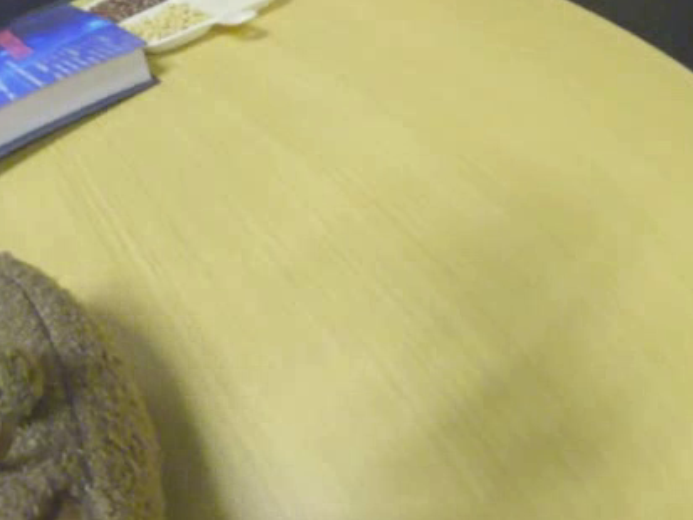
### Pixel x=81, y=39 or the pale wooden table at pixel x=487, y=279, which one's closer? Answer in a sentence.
It looks like the pale wooden table at pixel x=487, y=279 is nearer.

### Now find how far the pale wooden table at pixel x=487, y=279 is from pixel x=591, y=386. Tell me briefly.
Around 2.8 inches, point to point.

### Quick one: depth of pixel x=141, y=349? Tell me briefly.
About 9.1 inches.

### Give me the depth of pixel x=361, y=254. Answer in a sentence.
Its depth is about 10.2 inches.

